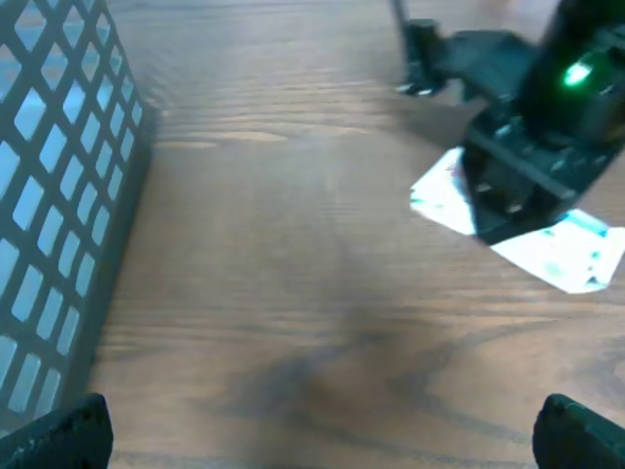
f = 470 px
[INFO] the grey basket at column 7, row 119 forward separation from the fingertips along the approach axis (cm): 14
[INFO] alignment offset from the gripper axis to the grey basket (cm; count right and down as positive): (-14, -4)
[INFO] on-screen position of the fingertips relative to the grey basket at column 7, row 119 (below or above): below
